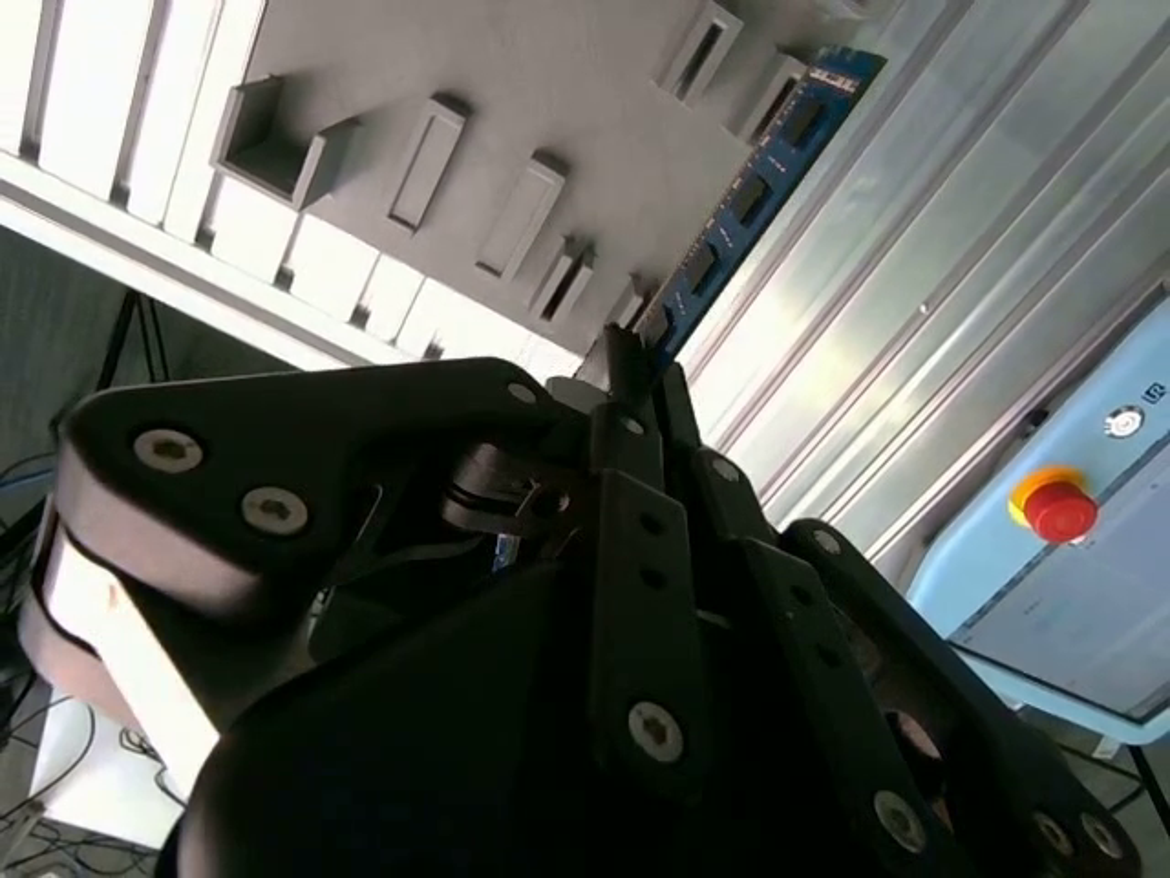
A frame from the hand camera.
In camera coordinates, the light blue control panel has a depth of 41.3 cm.
